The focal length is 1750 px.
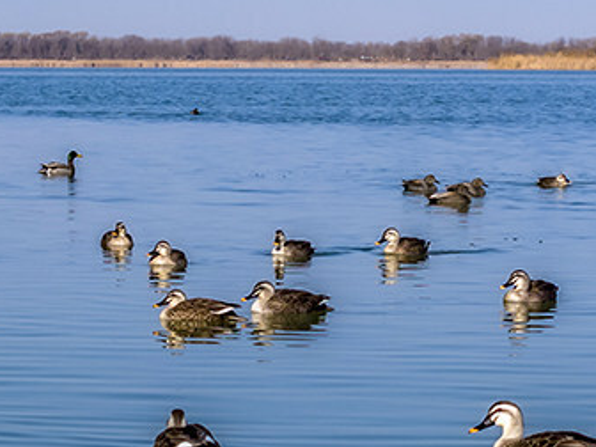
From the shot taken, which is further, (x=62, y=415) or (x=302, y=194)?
(x=302, y=194)

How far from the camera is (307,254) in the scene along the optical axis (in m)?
28.2

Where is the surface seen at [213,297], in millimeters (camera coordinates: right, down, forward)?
(-1193, 1043, 24832)

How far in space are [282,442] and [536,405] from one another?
119 inches

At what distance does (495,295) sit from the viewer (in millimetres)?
24648

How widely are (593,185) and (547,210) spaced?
754 cm

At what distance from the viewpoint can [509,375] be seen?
58.8 feet

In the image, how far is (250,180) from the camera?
1851 inches

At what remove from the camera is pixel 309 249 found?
92.4ft

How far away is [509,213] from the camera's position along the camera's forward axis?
38.2 metres

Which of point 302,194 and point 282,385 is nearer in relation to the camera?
point 282,385

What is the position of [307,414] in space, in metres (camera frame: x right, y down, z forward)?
(0.09, 1.71, 15.73)

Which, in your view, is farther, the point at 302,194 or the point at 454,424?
the point at 302,194

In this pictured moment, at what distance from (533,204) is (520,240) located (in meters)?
8.09

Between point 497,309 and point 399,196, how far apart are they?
19763 millimetres

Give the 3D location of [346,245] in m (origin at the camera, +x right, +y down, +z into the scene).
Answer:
(0.88, 0.40, 31.59)

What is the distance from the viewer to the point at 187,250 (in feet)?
100

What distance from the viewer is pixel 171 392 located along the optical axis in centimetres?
1693

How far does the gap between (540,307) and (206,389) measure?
22.5 ft

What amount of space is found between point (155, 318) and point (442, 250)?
952 cm

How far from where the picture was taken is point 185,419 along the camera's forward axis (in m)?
14.8
